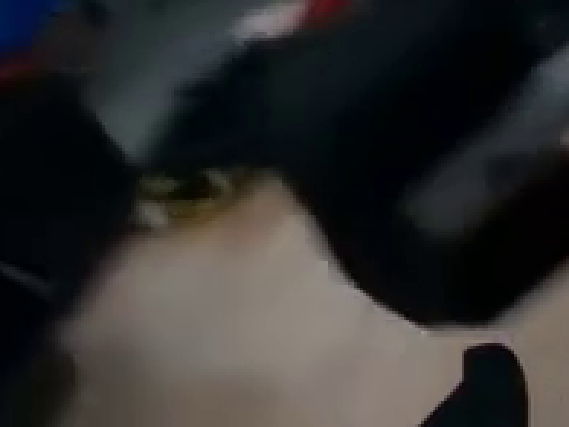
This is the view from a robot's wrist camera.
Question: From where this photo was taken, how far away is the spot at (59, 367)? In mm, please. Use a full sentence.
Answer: Along the camera's viewing axis, the spot at (59, 367) is 390 millimetres out.

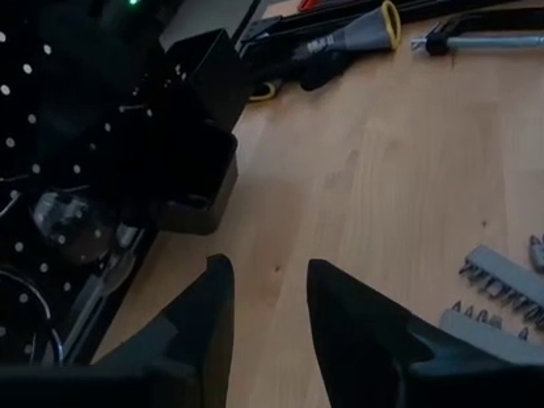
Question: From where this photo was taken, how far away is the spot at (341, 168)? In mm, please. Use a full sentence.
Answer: Along the camera's viewing axis, the spot at (341, 168) is 460 millimetres out.

